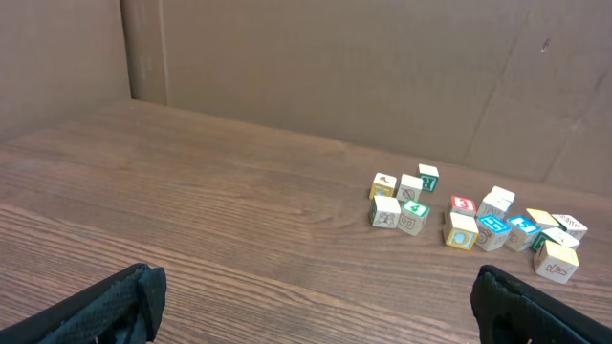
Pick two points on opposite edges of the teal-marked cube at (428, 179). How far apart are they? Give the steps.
Physical span ≈ 4.1 cm
Opposite edges: (428, 165), (428, 191)
Apparent span = 191 - 165 = 26 px
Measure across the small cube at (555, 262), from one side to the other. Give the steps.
Physical span ≈ 4.0 cm
Opposite edges: (550, 278), (562, 246)
Apparent span = sqrt((562 - 550)^2 + (278 - 246)^2) = 34 px
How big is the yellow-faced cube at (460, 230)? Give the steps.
Physical span ≈ 4.1 cm
Opposite edges: (456, 246), (464, 215)
Apparent span = sqrt((464 - 456)^2 + (246 - 215)^2) = 32 px
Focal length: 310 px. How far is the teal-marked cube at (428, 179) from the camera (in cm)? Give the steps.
Distance from the camera = focal length * physical span / apparent span = 310 * 4.1 / 26 = 48.9 cm
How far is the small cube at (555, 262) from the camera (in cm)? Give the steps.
Distance from the camera = focal length * physical span / apparent span = 310 * 4.0 / 34 = 36.5 cm
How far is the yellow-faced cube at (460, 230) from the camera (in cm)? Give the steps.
Distance from the camera = focal length * physical span / apparent span = 310 * 4.1 / 32 = 39.7 cm
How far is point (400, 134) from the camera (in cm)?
61.4
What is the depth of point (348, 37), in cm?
56.3
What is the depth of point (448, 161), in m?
0.61
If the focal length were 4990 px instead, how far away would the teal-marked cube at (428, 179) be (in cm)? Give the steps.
Distance from the camera = focal length * physical span / apparent span = 4990 * 4.1 / 26 = 786.9 cm
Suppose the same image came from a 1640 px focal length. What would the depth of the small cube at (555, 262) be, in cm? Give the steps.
Distance from the camera = focal length * physical span / apparent span = 1640 * 4.0 / 34 = 192.9 cm
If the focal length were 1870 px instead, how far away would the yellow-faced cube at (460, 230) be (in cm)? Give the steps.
Distance from the camera = focal length * physical span / apparent span = 1870 * 4.1 / 32 = 239.6 cm
